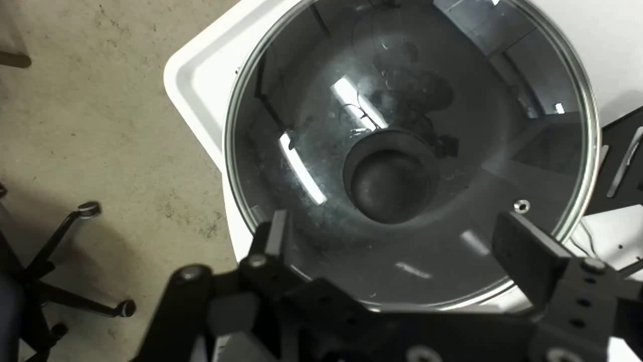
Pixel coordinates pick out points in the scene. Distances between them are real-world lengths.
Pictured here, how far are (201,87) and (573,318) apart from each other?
385mm

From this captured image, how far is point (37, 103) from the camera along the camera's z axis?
1.360m

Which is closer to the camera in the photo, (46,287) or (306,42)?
(306,42)

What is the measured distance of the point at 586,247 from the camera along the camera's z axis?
1.174ft

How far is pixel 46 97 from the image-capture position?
4.416ft

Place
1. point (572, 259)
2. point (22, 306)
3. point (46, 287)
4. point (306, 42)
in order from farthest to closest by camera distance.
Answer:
point (46, 287) → point (22, 306) → point (306, 42) → point (572, 259)

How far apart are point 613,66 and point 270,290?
0.334m

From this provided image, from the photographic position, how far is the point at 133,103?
50.97 inches

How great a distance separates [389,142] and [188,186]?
1282mm

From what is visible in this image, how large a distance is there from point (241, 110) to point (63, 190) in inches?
60.29

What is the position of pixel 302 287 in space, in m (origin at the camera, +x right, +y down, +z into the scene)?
(-0.005, 0.028, 0.097)

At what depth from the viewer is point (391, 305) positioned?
28.8cm

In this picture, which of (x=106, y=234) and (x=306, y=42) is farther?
(x=106, y=234)

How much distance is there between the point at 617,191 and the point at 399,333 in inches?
13.01

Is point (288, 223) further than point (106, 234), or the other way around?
point (106, 234)

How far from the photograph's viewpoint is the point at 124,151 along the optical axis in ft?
4.477

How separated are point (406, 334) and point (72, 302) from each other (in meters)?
1.778

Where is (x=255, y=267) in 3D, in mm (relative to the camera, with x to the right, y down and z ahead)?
(-20, 26, 112)

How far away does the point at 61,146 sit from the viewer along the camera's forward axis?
1.403 meters

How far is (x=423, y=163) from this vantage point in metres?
0.207

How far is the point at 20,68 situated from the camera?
129.9cm

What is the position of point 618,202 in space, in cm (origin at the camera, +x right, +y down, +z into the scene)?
(25.3, 1.7, 31.5)

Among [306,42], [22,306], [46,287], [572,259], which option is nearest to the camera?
[572,259]
